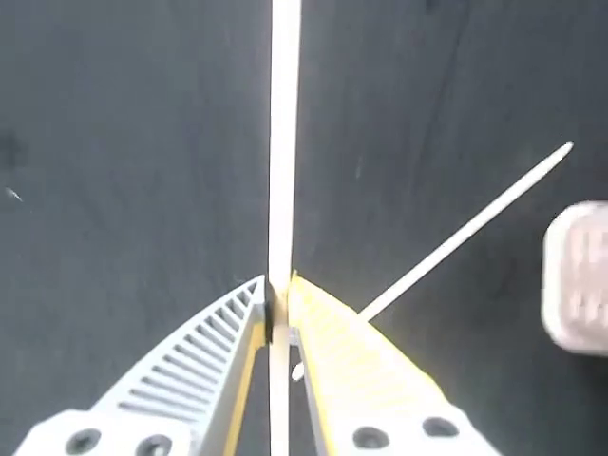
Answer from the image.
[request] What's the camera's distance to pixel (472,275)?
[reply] It's roughly 9.5 inches from the lens.
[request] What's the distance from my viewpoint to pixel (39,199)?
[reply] Looks like 11.3 inches.
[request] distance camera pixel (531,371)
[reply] About 9.0 inches.
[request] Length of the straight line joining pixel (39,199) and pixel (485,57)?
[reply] ~11.6 inches
